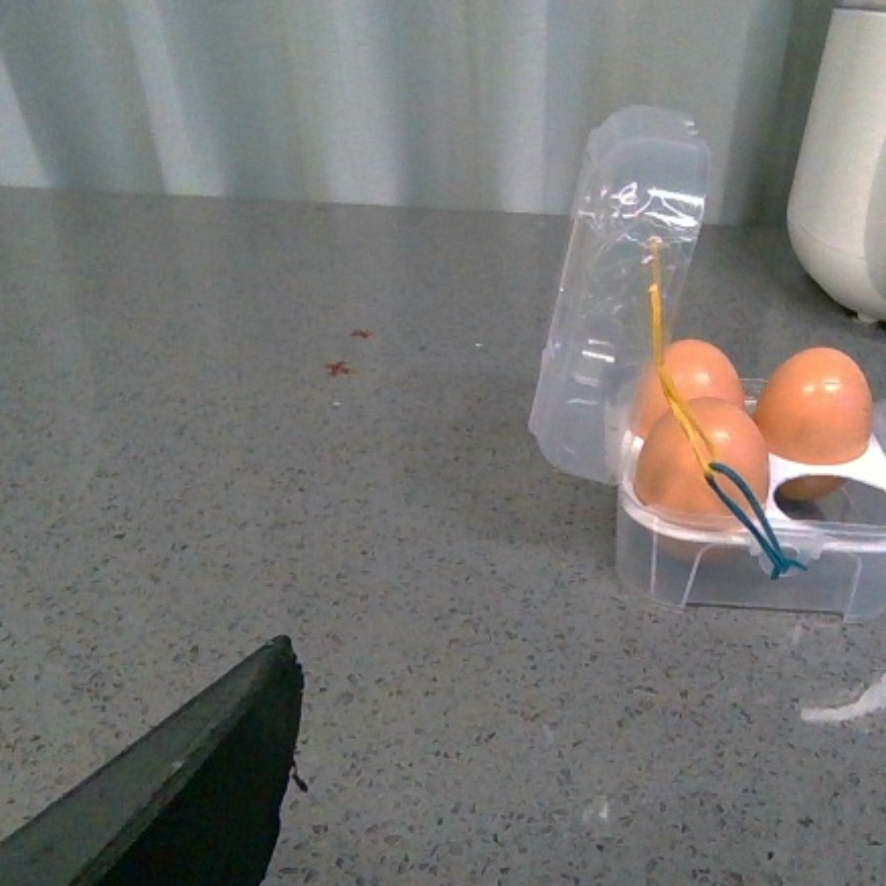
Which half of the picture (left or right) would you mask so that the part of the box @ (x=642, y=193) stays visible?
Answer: left
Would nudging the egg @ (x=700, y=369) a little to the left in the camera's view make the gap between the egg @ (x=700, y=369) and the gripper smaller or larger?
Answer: smaller
